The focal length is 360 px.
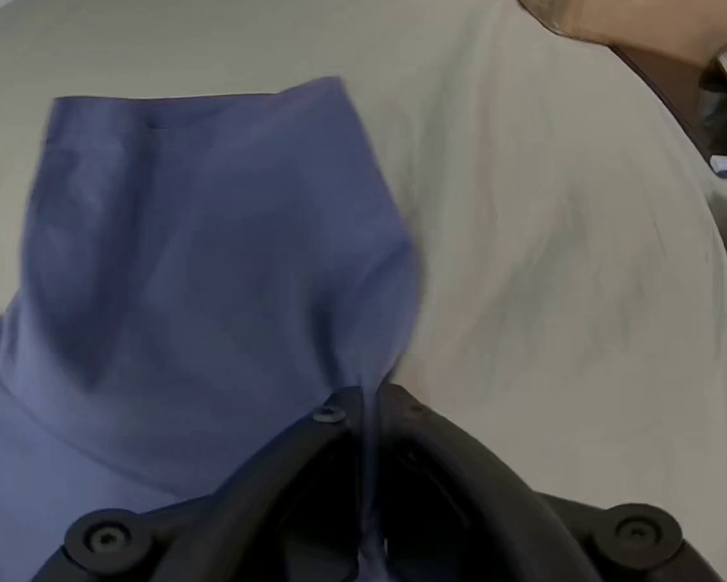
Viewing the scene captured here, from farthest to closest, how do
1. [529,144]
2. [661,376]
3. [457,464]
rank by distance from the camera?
[529,144]
[661,376]
[457,464]

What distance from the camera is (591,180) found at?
0.560ft

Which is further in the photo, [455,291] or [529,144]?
[529,144]

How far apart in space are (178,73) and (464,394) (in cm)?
26.0

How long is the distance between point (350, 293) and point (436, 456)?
0.079 meters

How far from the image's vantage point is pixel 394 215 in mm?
153

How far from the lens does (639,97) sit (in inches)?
8.33

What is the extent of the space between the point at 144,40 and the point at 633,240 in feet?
1.269

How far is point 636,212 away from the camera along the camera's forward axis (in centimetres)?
16.3

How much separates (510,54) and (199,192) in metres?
0.236

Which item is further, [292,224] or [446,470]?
[292,224]

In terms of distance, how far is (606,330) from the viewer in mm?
139

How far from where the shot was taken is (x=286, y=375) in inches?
5.13

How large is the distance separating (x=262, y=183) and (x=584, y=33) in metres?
0.317

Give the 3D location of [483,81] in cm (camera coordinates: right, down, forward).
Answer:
(7.8, -13.4, 20.0)

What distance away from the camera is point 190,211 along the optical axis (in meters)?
0.155

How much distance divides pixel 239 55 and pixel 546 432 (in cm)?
28.1

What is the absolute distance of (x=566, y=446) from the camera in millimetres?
122

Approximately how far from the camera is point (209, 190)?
0.158m

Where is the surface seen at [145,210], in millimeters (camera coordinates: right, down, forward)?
(-106, -36, 154)

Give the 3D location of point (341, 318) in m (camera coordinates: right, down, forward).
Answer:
(-0.008, 0.011, 0.138)

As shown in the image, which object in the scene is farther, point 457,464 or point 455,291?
point 455,291

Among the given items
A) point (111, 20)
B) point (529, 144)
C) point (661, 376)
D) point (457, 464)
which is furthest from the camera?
point (111, 20)
